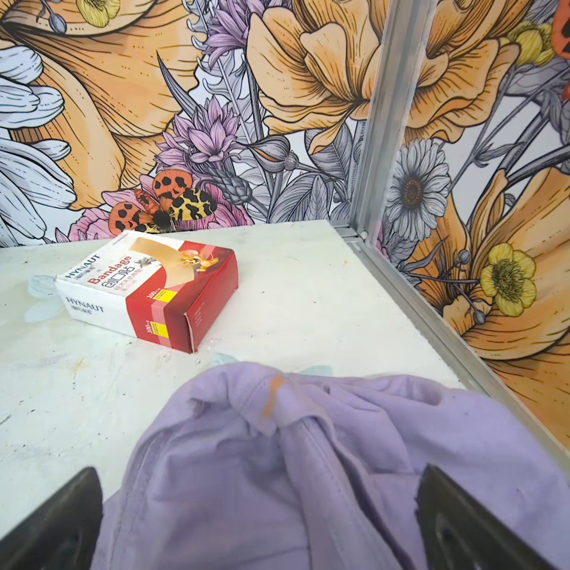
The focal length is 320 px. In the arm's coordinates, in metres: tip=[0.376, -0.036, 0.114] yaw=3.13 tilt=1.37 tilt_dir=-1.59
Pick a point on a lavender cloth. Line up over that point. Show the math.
Lavender cloth: pixel (260, 503)
Where the gripper would land: (256, 536)
Error right in the picture ≈ 0.002 m
Error up in the picture ≈ 0.013 m
Picture right, in the arm's axes = (cos(yaw), sin(yaw)) = (cos(3.13), sin(3.13)) = (-1.000, 0.012)
Picture up, in the arm's axes = (-sin(yaw), cos(yaw)) = (-0.012, -1.000)
Move = error right * picture right + error up * picture up = 0.002 * (-1.000, 0.012) + 0.013 * (-0.012, -1.000) = (-0.002, -0.013) m
Goal = tip + move = (0.376, -0.036) + (-0.002, -0.013) = (0.374, -0.049) m
Distance to move = sqrt((-0.002)^2 + (-0.013)^2) = 0.013 m
Lined up already (within 0.02 m)? 0.013 < 0.02, so yes
